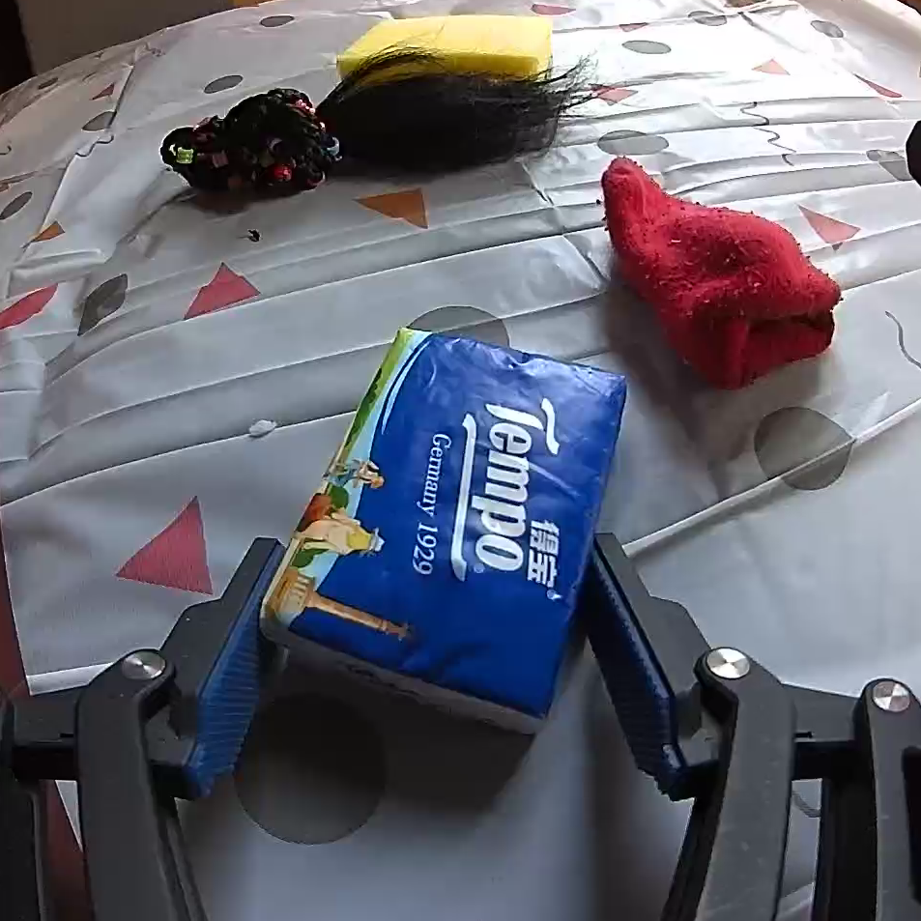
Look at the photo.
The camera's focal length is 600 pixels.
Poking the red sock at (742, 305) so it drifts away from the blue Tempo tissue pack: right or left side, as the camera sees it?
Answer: left
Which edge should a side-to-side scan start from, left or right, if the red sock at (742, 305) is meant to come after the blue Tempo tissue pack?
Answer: left
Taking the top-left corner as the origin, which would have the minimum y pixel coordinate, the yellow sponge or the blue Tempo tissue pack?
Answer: the yellow sponge
